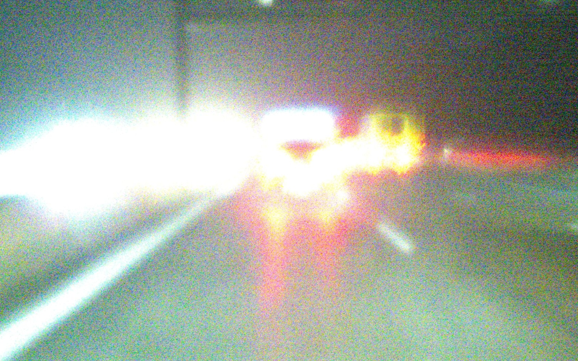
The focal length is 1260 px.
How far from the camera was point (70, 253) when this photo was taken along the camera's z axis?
54.5 ft

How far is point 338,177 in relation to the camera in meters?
30.2

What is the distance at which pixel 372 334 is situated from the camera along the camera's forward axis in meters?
10.0

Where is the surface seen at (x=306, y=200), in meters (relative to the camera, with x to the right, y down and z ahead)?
(0.41, 0.47, 30.15)

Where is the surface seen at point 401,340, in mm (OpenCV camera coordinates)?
(877, 1240, 9815)

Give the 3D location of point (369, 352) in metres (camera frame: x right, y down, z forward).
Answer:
(0.58, 1.24, 9.10)

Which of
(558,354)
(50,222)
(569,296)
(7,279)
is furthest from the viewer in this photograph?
(50,222)

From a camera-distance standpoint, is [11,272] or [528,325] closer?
[528,325]

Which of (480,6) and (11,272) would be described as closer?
(11,272)

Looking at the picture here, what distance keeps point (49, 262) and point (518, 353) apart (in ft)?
26.0

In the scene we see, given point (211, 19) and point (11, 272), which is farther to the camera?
point (211, 19)

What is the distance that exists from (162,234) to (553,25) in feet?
121

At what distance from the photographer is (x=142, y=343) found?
954cm

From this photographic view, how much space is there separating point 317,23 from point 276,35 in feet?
5.99

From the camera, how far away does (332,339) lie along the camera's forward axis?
976cm

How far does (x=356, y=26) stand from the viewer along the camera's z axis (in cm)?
5435

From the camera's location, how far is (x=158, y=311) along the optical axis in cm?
1143

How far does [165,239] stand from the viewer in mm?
19704

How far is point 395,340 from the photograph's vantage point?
388 inches

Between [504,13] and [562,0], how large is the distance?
253 cm

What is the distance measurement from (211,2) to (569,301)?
142ft

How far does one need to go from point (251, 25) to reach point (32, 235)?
129 feet

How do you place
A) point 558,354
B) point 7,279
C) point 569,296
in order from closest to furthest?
point 558,354 → point 569,296 → point 7,279
